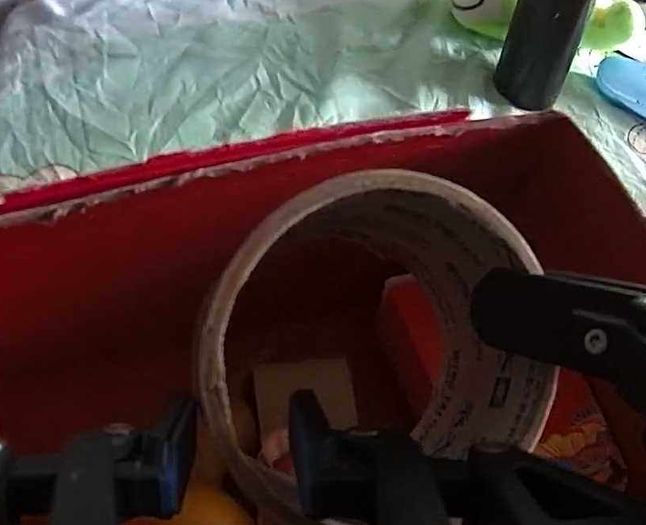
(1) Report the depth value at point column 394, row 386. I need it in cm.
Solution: 29.7 cm.
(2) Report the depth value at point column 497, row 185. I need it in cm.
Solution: 27.7 cm.
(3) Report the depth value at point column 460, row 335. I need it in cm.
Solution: 16.3 cm.
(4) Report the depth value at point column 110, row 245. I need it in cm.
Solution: 21.8 cm.
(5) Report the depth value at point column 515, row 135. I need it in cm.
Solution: 25.2 cm.
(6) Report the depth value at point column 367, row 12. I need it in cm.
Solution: 50.7 cm.
